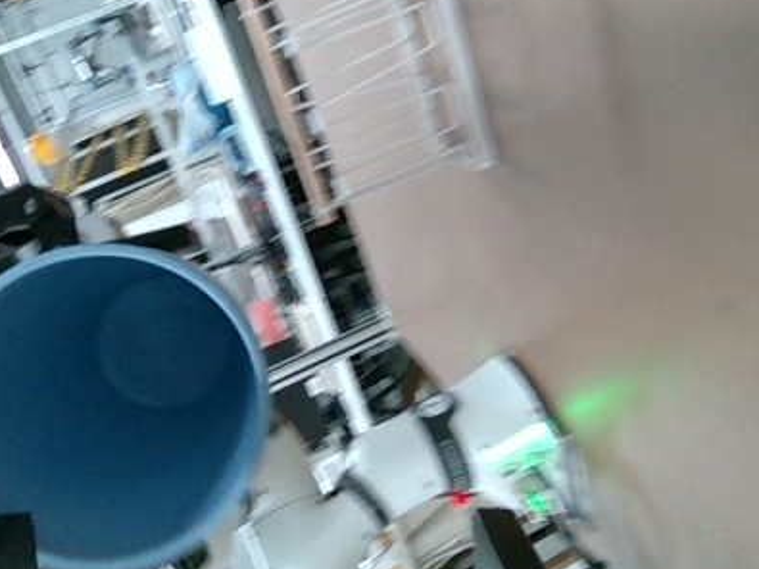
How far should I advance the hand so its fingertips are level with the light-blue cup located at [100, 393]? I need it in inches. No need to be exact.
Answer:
2 inches in the pointing direction.
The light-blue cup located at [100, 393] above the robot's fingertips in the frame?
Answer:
Yes.
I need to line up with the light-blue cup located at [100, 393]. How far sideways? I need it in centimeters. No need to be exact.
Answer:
My estimate is 5 centimeters to the left.
